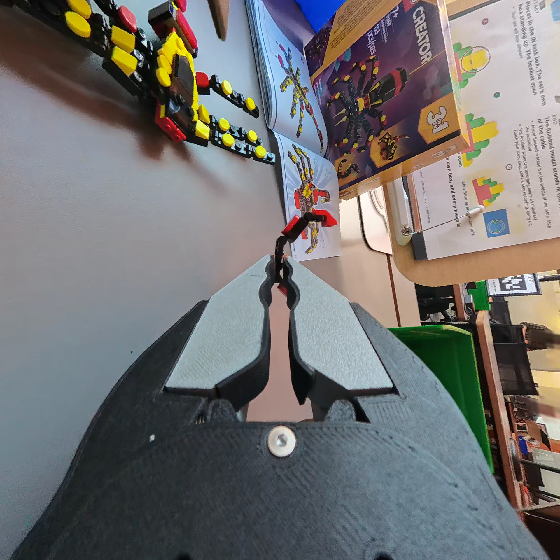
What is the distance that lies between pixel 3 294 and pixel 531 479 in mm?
6762

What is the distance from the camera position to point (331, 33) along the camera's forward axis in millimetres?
278

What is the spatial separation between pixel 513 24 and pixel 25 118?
473mm

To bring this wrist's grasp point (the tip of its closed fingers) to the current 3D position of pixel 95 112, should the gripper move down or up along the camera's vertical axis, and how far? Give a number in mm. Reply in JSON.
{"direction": "up", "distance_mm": 74}

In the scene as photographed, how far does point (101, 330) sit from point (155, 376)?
69mm

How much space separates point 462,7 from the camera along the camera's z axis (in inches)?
11.11

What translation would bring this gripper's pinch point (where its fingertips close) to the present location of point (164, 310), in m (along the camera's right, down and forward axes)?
(-0.067, 0.032, -0.017)

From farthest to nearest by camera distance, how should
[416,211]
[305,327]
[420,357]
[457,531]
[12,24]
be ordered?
[420,357] → [416,211] → [12,24] → [305,327] → [457,531]

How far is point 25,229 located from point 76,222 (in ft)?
0.057

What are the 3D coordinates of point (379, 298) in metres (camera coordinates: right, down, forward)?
(0.166, 0.031, 0.390)

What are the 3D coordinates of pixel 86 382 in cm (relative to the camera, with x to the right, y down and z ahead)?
(-8.8, 4.6, 10.6)

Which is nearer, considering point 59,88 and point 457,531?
point 457,531

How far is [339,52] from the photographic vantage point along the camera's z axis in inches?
10.74

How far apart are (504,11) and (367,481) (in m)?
0.483

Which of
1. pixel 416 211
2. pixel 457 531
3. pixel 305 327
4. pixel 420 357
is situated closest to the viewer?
pixel 457 531

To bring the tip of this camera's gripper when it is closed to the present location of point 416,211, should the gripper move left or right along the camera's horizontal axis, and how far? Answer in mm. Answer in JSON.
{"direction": "right", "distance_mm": 177}

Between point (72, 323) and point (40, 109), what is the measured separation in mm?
99

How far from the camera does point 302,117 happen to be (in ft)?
0.845

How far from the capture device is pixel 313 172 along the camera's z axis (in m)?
0.262

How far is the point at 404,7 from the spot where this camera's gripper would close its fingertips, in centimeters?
28.1

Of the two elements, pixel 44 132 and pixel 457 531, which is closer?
pixel 457 531

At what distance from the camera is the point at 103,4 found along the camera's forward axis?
4.33 inches

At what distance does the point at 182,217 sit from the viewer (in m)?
0.152

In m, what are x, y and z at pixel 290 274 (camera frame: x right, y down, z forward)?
(0.005, -0.003, 0.115)

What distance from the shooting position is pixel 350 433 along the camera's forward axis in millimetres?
51

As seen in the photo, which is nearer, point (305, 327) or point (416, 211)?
point (305, 327)

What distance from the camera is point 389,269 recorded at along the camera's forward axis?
44.9cm
